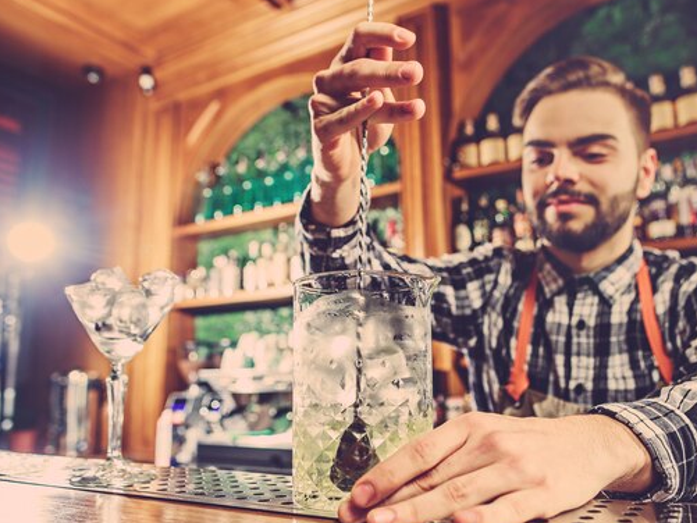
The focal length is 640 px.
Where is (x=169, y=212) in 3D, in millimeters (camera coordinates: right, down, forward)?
(-973, -268, 3554)

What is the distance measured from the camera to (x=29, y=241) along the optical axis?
12.2 ft

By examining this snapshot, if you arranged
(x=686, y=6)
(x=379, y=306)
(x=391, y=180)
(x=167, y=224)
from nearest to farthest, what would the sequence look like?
(x=379, y=306) → (x=686, y=6) → (x=391, y=180) → (x=167, y=224)

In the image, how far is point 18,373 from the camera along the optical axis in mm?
3696

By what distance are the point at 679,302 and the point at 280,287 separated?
78.2 inches

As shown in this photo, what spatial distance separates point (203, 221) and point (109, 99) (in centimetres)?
112

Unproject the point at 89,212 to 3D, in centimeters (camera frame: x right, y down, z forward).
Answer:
(-152, -29, 386)

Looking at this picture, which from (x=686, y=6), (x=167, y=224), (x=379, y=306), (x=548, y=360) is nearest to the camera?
(x=379, y=306)

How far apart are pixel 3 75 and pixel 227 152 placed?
1359mm

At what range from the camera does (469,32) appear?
8.95ft

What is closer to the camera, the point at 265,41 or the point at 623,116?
the point at 623,116

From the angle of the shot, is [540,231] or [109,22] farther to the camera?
[109,22]

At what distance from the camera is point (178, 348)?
3473 millimetres

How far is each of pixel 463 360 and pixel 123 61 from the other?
103 inches

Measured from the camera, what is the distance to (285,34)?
3.23 meters

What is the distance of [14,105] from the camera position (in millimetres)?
3814

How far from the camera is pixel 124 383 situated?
0.94 m

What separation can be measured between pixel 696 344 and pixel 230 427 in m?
2.14

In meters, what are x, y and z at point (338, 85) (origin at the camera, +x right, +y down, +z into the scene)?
(-0.01, -0.22, 0.83)

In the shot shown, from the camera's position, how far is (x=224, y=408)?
291 centimetres

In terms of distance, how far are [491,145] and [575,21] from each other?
2.24ft

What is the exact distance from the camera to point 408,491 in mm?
542

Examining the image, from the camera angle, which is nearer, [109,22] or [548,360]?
[548,360]
